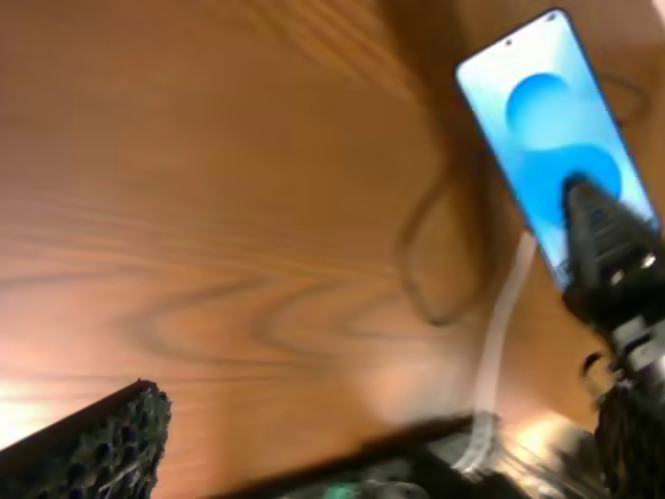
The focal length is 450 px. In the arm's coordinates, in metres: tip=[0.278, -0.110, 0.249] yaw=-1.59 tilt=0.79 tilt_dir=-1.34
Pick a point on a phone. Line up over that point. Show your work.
Phone: at (527, 81)
Going straight down, the gripper lands at: (90, 218)
Error right in the image ≈ 0.209 m
Error up in the image ≈ 0.083 m
Image right, in the arm's axes = (cos(yaw), sin(yaw)) = (cos(-1.59), sin(-1.59)) = (-0.019, -1.000)
Image up, in the arm's axes = (-sin(yaw), cos(yaw)) = (1.000, -0.019)
Move = error right × image right + error up × image up = 0.209 × (-0.019, -1.000) + 0.083 × (1.000, -0.019) = (0.079, -0.211) m
Target = tip + move = (0.278, -0.110) + (0.079, -0.211) = (0.357, -0.321) m
Length of the move = √(0.079² + (-0.211)²) = 0.225 m
Lined up before the move (within 0.02 m)? 0.225 ≥ 0.02, so no
